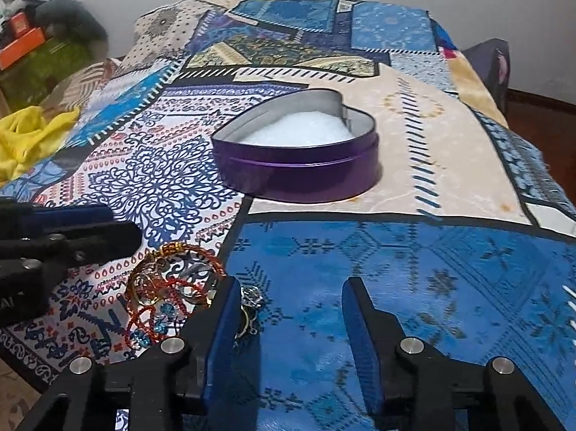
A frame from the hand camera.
Query: open gripper how much for the purple heart-shaped box in cm? Roughly is fine. Reply in plain English.
Result: To grasp the purple heart-shaped box, the gripper must open about 10 centimeters.
